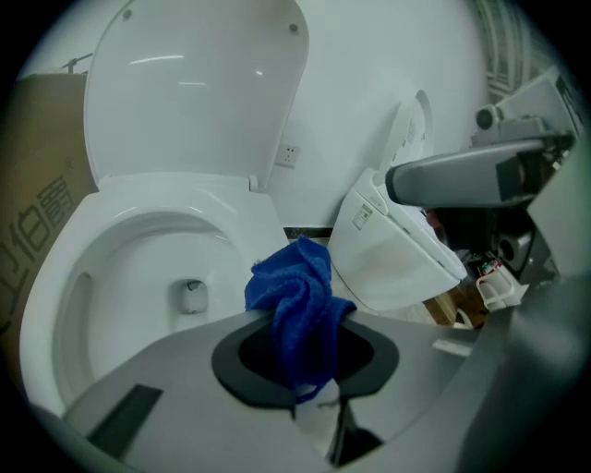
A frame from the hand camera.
[INFO] sensor-to-pixel (279, 206) distance: 639 mm.
[INFO] more remote of pixel (419, 292) and pixel (218, 167): Pixel (419, 292).
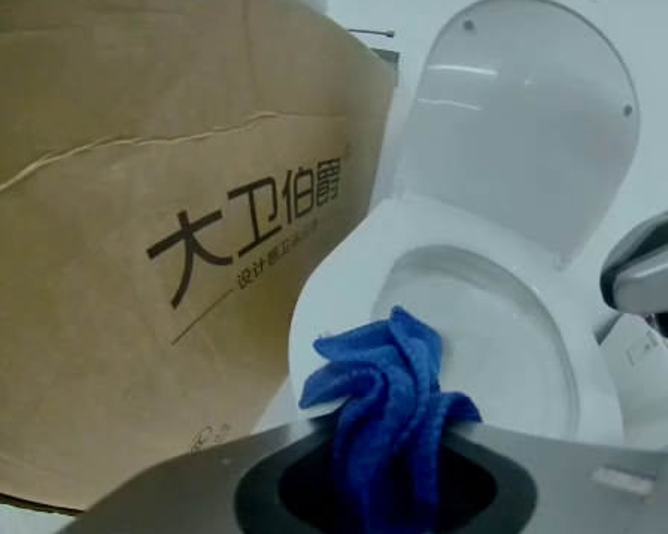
[INFO] sensor-to-white toilet at (342, 270) distance: 216 mm.
[INFO] more remote of pixel (459, 161) and pixel (361, 316): Pixel (459, 161).
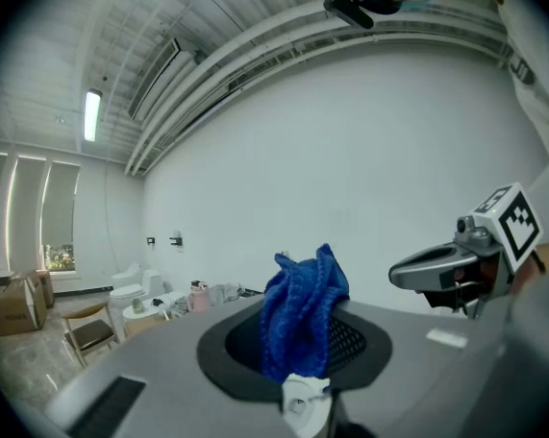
[INFO] sensor-to-cloth at (304, 308) distance: 82 mm.
[INFO] more remote of pixel (417, 176) and pixel (209, 279): Pixel (209, 279).
